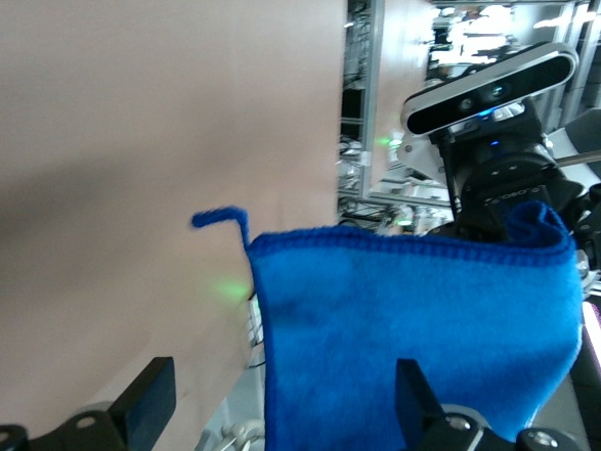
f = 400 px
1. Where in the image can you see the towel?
(410, 343)
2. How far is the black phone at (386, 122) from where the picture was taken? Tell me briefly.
I can't find the black phone in this picture.
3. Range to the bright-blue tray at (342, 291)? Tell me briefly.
I can't spot any bright-blue tray.
